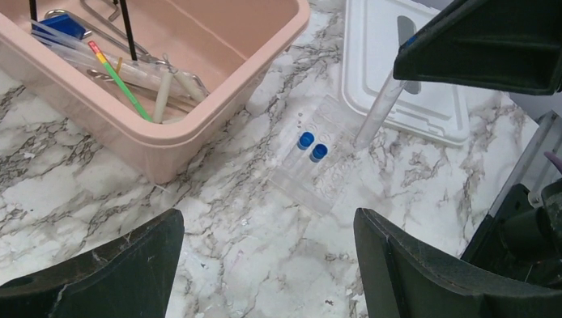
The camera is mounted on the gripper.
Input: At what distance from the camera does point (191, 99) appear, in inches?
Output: around 15.9 in
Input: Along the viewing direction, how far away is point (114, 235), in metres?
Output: around 0.327 m
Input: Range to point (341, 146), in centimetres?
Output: around 45.3 cm
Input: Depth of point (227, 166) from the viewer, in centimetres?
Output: around 39.3 cm
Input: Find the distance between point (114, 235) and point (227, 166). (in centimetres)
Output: around 13.2 cm
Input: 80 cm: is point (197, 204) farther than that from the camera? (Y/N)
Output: N
